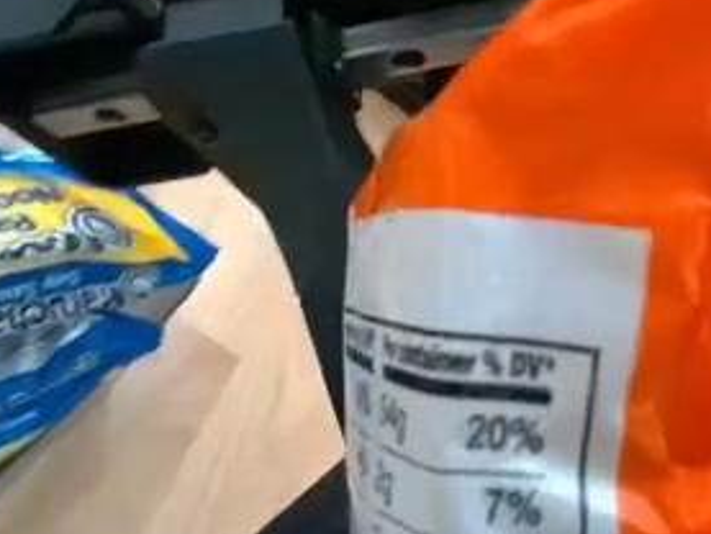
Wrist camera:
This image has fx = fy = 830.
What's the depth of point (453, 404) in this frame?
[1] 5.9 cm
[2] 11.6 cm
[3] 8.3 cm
1
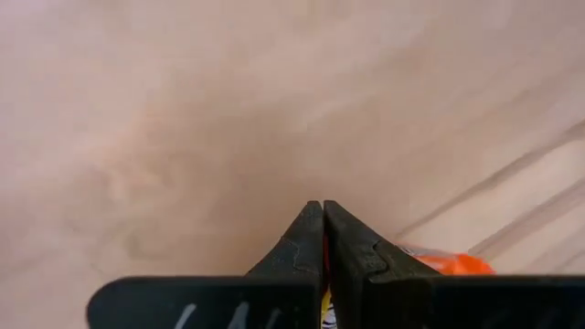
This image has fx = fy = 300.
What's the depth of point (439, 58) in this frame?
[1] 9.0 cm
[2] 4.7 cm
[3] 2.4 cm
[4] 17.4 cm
4
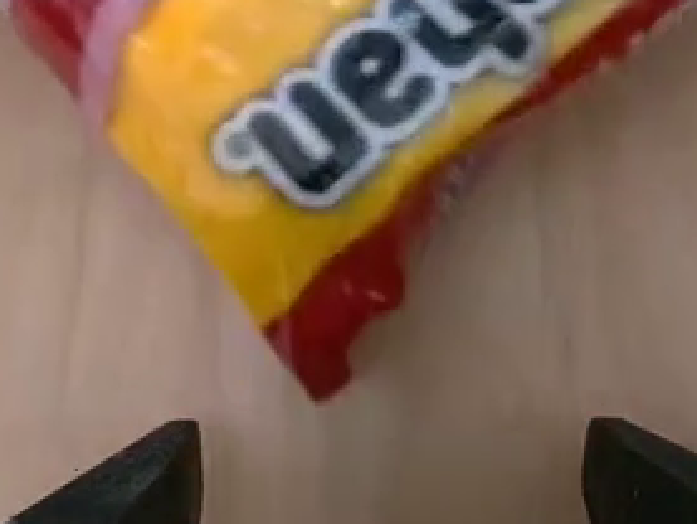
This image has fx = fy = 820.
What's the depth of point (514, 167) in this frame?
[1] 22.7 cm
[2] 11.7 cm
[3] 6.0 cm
2
